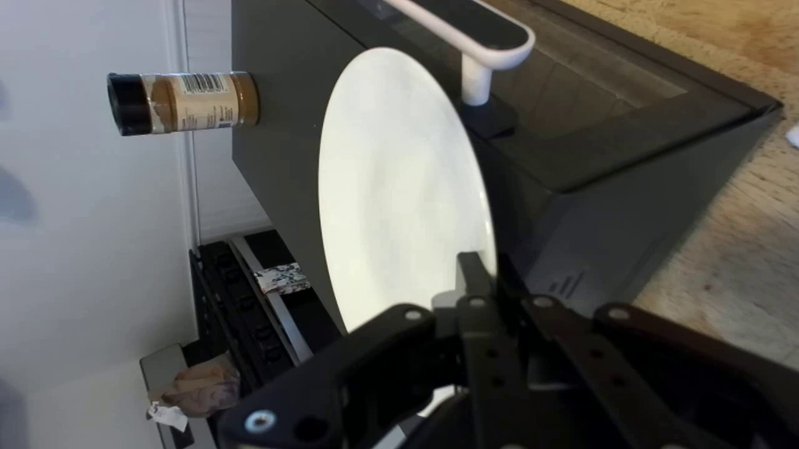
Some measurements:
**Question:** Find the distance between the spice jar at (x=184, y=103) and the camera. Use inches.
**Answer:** 13.3 inches

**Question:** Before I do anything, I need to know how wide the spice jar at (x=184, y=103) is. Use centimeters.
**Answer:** 4.4 centimeters

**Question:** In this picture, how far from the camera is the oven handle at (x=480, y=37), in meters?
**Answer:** 0.165 meters

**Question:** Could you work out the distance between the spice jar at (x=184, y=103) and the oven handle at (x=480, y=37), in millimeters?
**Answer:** 258 millimeters

